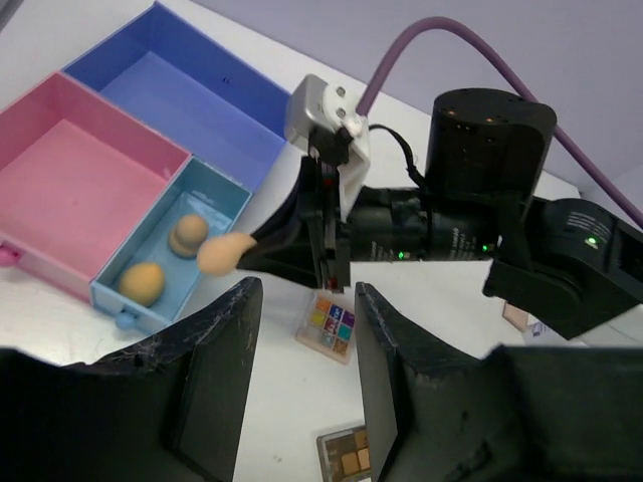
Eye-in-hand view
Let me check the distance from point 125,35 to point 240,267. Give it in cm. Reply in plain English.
The distance separating point 125,35 and point 240,267 is roughly 32.7 centimetres.
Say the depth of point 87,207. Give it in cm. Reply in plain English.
Along the camera's viewing axis, point 87,207 is 40.7 centimetres out.
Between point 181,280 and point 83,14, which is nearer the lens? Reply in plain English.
Point 83,14 and point 181,280 differ in depth, and the closer of them is point 181,280.
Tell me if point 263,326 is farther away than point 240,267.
Yes.
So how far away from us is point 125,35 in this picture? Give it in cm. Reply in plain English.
The estimated depth of point 125,35 from the camera is 45.2 centimetres.
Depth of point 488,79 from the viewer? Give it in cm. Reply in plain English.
The image puts point 488,79 at a depth of 70.0 centimetres.
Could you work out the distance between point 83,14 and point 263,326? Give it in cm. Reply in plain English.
Going straight from point 83,14 to point 263,326 covers 46.2 centimetres.
